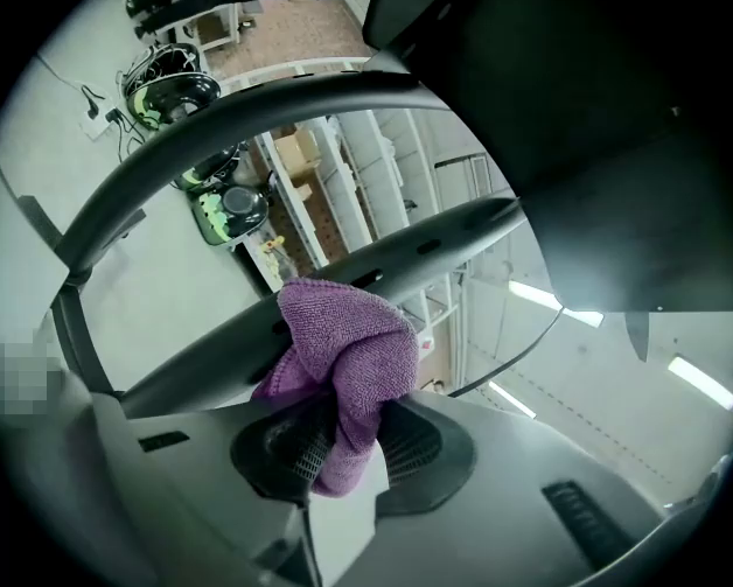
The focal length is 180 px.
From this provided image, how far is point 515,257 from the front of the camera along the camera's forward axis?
201.4cm

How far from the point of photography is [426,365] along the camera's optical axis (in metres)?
3.926

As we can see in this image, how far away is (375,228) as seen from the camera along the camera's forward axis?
2.172m

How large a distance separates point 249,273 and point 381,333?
161.5 cm

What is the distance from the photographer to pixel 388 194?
1.582 meters

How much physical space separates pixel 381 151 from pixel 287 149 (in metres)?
0.781

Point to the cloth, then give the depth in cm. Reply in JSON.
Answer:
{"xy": [347, 358], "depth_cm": 8.7}

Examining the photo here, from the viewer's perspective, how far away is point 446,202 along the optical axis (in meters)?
2.377

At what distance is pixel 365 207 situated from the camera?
2022 mm

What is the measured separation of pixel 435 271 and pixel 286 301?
100 mm

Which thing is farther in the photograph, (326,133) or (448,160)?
(448,160)

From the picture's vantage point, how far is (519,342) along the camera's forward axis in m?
2.585

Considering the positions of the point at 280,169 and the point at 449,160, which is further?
the point at 449,160

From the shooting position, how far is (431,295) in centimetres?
267.3

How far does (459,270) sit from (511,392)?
3311mm

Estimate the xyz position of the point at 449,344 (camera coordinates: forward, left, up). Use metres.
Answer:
(4.137, -2.106, -1.285)

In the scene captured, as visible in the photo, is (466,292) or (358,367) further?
(466,292)

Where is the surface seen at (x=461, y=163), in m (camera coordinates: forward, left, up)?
(1.835, -1.229, 1.665)
